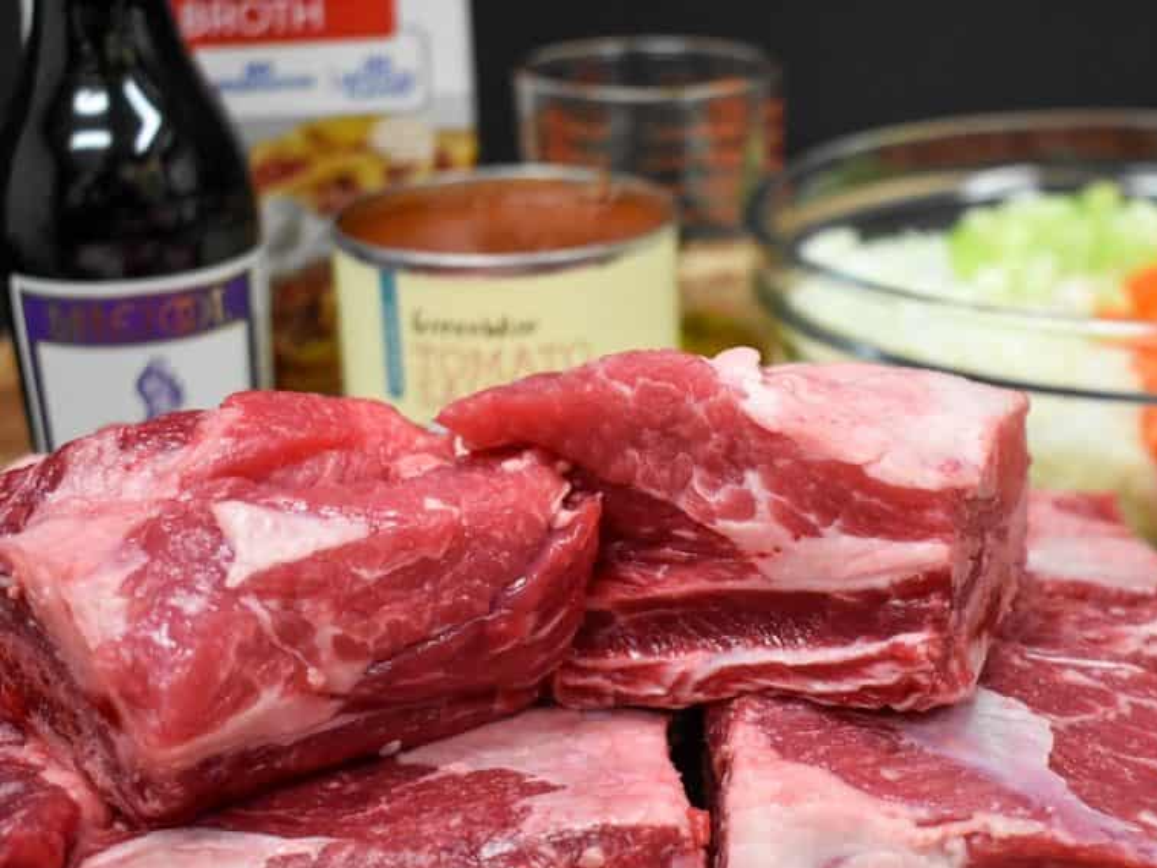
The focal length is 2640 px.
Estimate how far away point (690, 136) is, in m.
0.624
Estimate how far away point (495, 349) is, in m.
0.523
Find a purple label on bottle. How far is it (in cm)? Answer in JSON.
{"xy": [136, 346], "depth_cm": 50.8}
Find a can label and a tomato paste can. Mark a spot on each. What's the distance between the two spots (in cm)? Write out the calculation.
Can label: at (497, 323), depth ≈ 52.0 cm
Tomato paste can: at (502, 280), depth ≈ 51.6 cm
Gap in the image plane ≈ 0.8 cm
Depth gap = 52.0 − 51.6 = 0.4 cm
Distance = √(gap in the image plane² + depth gap²) = √(0.8² + 0.4²) = 0.9 cm
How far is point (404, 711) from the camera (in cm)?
41.0
